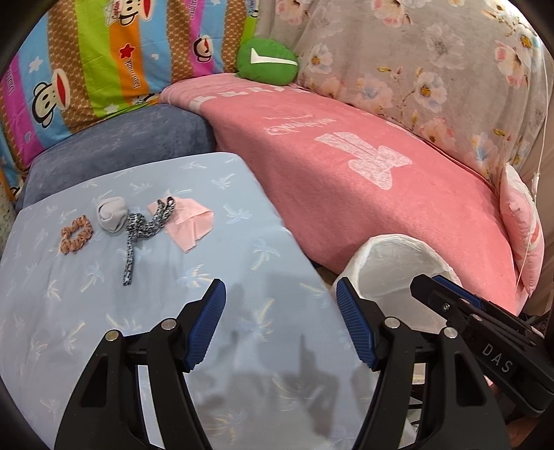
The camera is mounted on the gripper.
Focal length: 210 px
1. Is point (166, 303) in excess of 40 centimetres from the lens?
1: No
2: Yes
1: No
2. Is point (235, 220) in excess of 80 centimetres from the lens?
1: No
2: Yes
1: No
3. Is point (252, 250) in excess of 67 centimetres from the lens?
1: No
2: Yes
1: No
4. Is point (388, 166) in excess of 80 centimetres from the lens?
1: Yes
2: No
2: No
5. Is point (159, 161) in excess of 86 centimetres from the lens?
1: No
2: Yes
1: No
